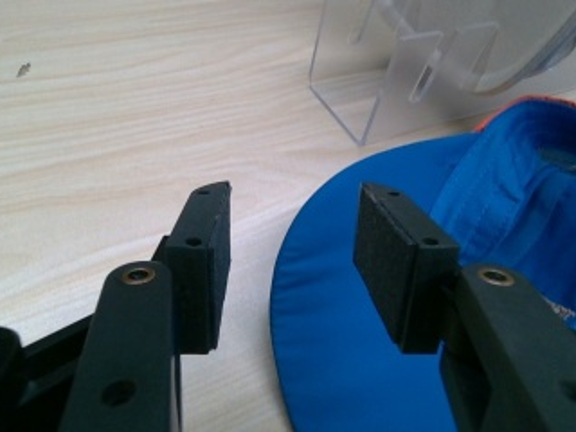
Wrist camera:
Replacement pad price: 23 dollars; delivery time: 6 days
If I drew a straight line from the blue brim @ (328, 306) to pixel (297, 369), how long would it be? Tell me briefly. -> roughly 2.6 centimeters
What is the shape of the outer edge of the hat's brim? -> Curved and rounded
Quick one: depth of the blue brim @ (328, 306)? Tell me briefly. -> That's 15.2 centimeters.
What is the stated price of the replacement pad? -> The stated price of the replacement pad is 23 dollars.
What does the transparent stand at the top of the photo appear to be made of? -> It appears to be made of clear plastic.
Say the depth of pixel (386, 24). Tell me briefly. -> It's 25.8 centimeters away.
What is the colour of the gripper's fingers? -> Black
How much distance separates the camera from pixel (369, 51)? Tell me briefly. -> 27.0 centimeters or so.
